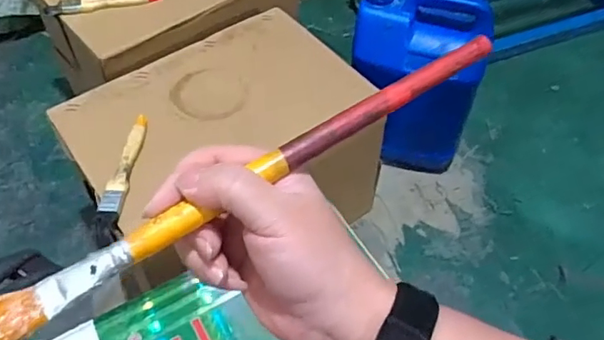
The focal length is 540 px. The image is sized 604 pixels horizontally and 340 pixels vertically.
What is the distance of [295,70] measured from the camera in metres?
0.679

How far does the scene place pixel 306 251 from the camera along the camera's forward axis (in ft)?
0.800

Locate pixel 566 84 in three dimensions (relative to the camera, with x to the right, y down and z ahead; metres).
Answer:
(0.485, -0.157, 1.009)

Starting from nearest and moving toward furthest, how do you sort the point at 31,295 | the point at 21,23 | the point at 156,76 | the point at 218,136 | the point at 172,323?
the point at 31,295 < the point at 172,323 < the point at 218,136 < the point at 156,76 < the point at 21,23

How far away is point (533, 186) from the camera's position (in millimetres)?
858

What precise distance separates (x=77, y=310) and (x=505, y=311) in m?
0.599

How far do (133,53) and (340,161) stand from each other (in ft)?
1.056

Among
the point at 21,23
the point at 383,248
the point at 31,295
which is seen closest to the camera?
the point at 31,295

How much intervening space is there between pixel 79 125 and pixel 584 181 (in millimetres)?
755

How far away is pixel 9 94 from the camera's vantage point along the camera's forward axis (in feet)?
3.198

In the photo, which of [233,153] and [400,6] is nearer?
[233,153]

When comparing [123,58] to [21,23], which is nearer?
[123,58]

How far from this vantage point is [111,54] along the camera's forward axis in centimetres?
72.9

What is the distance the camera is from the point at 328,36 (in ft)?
3.541

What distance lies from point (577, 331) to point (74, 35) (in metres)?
0.815

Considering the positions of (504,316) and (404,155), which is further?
(404,155)

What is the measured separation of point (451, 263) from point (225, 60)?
1.402 ft

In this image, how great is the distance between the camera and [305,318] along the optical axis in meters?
0.255

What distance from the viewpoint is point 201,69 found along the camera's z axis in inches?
27.72

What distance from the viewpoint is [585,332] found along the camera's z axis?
763 mm

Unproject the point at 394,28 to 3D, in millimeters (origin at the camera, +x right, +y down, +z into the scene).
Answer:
(126, -194, 745)

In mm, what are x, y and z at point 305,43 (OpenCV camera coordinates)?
(4, -166, 712)

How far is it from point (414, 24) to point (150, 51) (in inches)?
14.32
